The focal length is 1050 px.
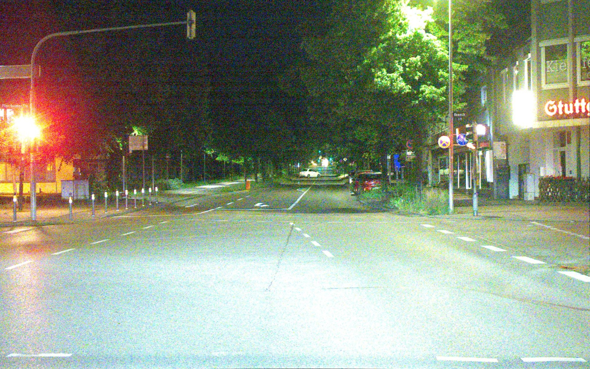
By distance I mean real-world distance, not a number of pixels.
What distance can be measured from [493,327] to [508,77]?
42.1 m

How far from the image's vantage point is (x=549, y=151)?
47.2m

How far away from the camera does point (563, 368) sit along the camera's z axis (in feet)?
27.0

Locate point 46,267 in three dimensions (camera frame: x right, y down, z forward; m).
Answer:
(-3.79, 1.32, 16.20)

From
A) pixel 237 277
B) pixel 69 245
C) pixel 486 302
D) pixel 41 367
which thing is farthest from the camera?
pixel 69 245

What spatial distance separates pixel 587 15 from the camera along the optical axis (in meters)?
39.2

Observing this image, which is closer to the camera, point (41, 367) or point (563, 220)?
point (41, 367)

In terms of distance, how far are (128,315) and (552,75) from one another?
106 feet

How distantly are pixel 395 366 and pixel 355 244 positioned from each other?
45.7 feet

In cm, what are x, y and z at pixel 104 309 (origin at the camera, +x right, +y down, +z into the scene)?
(-206, 139, 1149)

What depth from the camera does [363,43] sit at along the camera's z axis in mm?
41142

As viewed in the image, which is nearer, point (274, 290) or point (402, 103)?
point (274, 290)

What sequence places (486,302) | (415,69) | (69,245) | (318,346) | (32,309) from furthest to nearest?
(415,69) → (69,245) → (486,302) → (32,309) → (318,346)

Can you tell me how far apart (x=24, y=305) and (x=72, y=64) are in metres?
49.8

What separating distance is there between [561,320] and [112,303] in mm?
4949

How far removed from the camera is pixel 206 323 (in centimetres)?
1053

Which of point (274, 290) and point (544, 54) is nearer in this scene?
point (274, 290)

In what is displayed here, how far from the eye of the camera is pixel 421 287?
1365 cm

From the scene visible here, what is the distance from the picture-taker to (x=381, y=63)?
40.3 metres

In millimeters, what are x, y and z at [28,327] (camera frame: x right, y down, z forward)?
(-2539, 1398, 10116)

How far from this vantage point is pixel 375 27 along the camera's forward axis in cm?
4021

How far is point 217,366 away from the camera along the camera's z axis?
8.06 metres

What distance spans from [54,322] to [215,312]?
1780 millimetres
